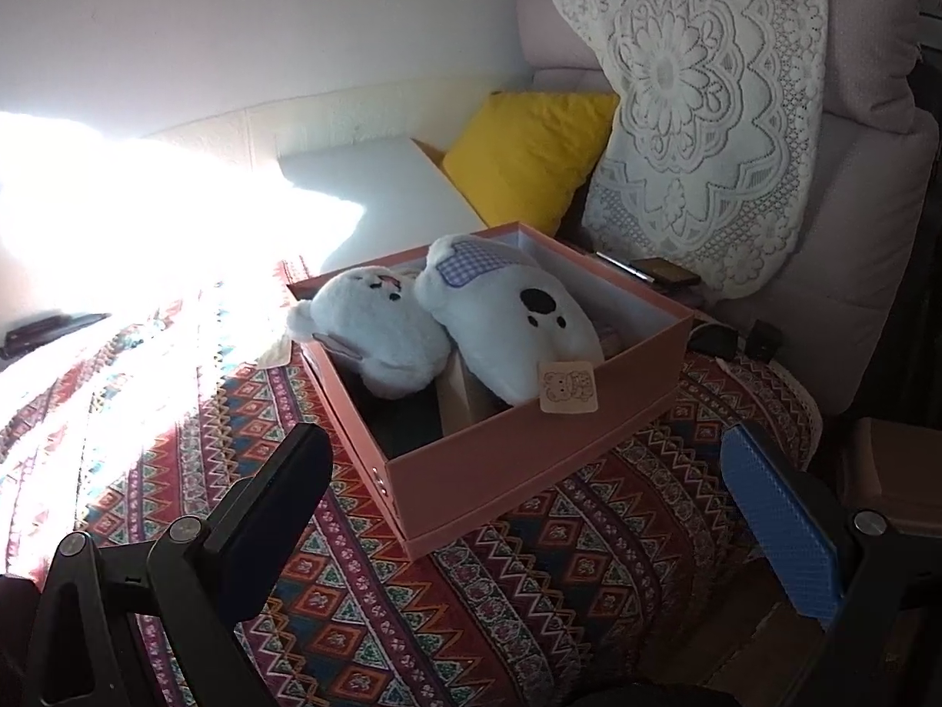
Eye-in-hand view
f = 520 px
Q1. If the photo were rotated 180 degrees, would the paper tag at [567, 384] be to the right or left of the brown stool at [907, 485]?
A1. Right

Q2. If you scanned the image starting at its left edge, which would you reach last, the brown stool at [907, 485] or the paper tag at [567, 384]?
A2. The brown stool

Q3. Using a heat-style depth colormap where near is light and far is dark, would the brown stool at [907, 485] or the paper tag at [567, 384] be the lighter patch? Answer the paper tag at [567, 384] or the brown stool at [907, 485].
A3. The paper tag

